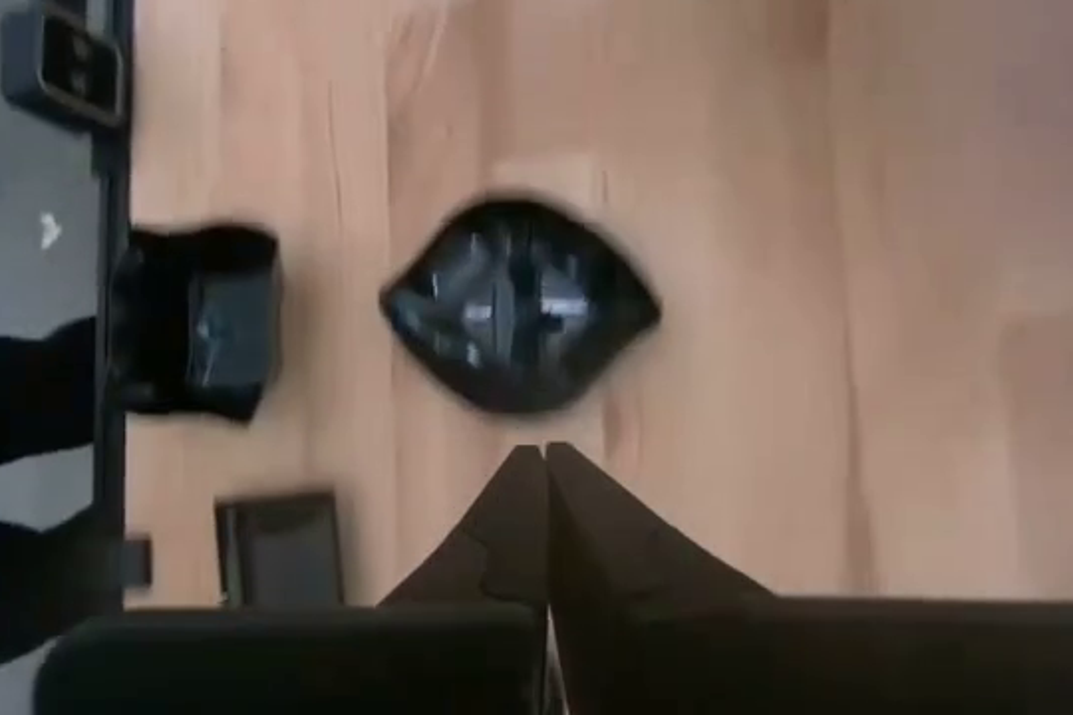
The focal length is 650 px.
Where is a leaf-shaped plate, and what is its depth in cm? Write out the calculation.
Location: (521, 328)
Endpoints: (441, 229), (593, 381)
Size in the image = sqrt((593 - 441)^2 + (381 - 229)^2) = 215 px
Actual size ≈ 8.3 cm
Depth = focal length * actual size / size in the image = 650 * 8.3 / 215 = 25.1 cm
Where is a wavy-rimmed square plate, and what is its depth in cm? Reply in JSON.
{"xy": [205, 322], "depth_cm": 30.2}
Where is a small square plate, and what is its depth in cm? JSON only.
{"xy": [279, 541], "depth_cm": 28.5}
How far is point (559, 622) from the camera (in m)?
0.088
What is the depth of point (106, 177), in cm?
33.8
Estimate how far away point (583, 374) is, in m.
0.238
